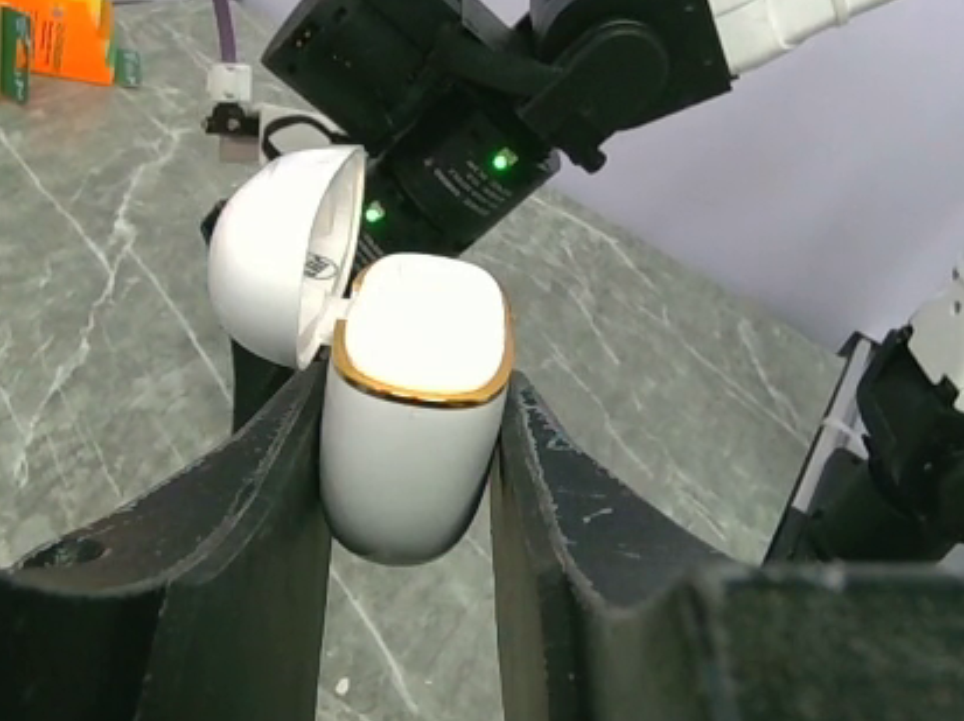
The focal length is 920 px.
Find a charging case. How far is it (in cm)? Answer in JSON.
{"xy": [421, 332], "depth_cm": 11.4}
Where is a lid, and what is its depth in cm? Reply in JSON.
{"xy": [281, 255], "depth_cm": 10.8}
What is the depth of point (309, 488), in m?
0.113
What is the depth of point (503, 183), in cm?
36.8
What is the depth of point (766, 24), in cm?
32.9
